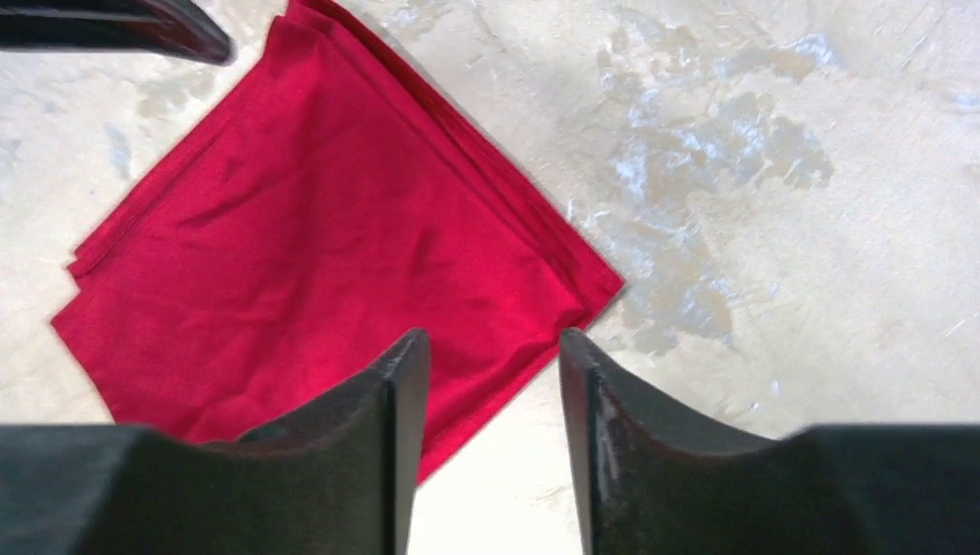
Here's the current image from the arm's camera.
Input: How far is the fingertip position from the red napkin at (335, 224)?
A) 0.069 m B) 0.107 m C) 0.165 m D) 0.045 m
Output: C
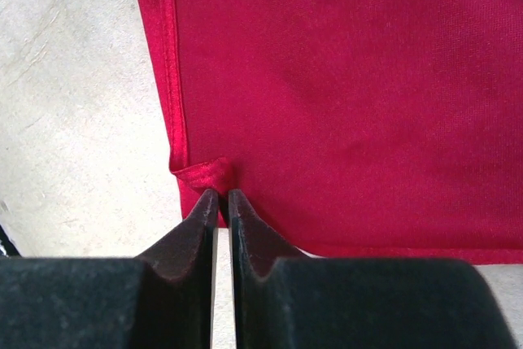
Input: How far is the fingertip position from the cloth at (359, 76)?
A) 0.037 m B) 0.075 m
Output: B
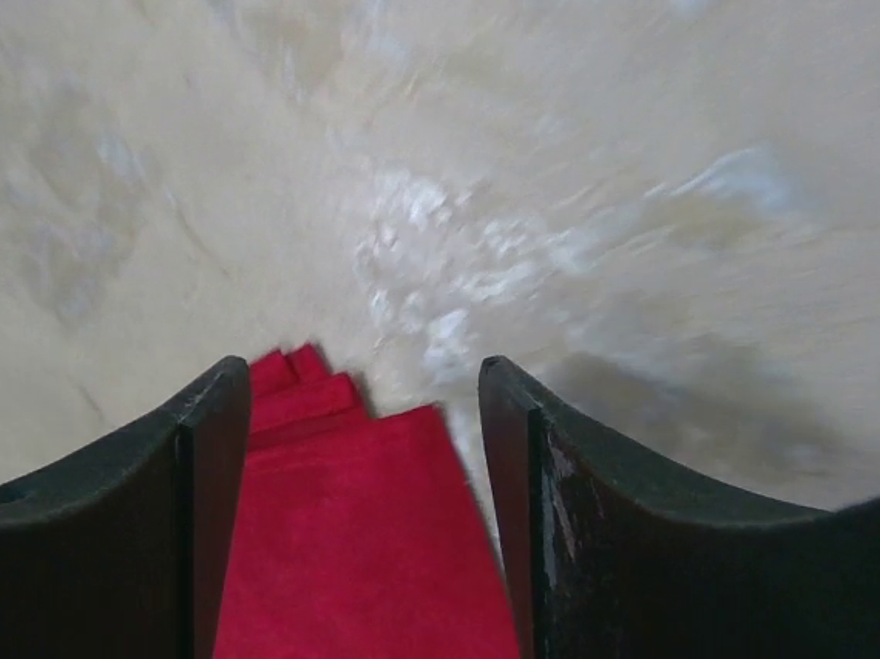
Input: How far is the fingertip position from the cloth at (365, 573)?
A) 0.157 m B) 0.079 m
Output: B
